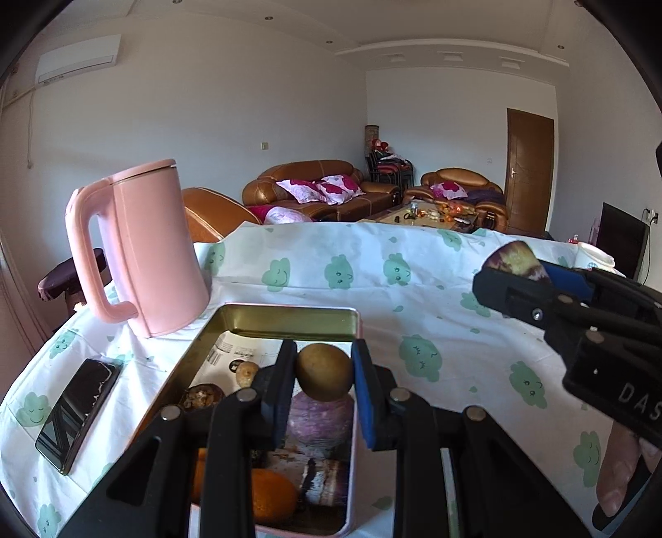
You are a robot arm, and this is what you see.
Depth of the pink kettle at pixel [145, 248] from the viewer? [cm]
Somewhere near 23.9 centimeters.
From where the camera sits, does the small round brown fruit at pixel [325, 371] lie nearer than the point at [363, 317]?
yes
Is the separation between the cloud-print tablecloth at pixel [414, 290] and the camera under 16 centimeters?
no
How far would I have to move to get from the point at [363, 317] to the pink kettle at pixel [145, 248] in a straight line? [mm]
roughly 276 millimeters
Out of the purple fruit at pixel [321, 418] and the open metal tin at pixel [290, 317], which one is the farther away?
That would be the open metal tin.
